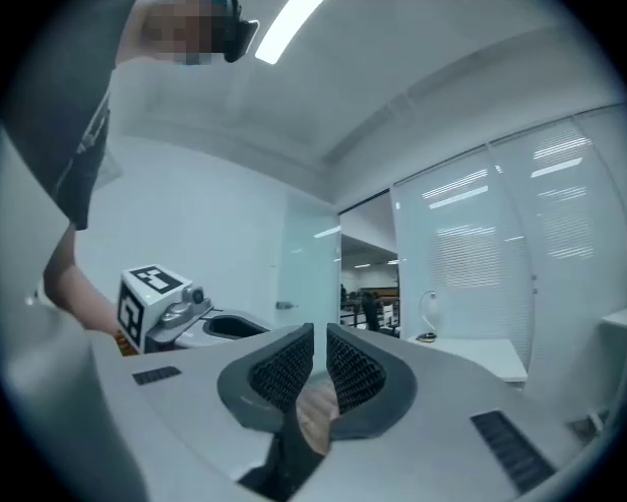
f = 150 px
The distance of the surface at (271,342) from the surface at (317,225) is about 2.00 m.
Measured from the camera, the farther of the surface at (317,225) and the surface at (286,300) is the surface at (317,225).
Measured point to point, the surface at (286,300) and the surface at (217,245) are 0.92 m apart.
